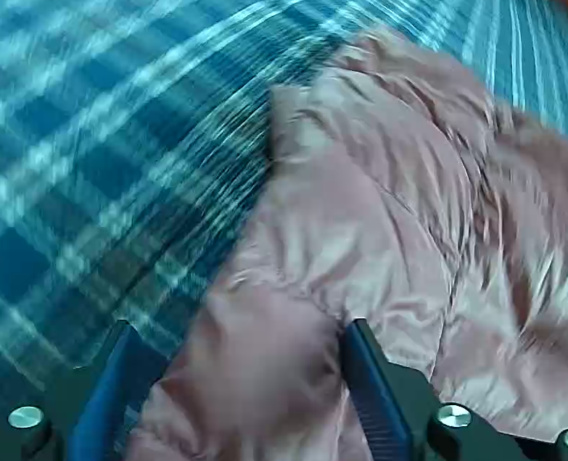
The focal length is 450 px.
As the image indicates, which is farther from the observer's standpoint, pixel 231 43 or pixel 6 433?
pixel 231 43

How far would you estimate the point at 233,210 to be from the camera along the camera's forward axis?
19.6 centimetres

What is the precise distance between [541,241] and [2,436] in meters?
0.235

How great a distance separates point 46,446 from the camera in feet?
0.211

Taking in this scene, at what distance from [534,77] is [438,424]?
1.837 feet

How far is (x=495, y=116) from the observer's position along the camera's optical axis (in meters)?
0.249

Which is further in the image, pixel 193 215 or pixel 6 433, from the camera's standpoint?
pixel 193 215

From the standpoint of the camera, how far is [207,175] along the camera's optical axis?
0.201 metres

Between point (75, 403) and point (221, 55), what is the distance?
22.3 cm

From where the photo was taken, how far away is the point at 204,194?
0.639 feet

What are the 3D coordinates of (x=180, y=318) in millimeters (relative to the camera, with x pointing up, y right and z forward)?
(-33, -38, 162)

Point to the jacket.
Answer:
(387, 185)

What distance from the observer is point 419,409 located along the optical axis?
0.082 metres

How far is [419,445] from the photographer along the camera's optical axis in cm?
7.3

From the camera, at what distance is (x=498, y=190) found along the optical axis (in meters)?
0.211

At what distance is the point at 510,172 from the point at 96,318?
0.214m

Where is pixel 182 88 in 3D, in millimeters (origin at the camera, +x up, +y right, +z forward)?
(74, -52, 223)

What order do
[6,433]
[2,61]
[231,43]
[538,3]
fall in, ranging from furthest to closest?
[538,3]
[231,43]
[2,61]
[6,433]
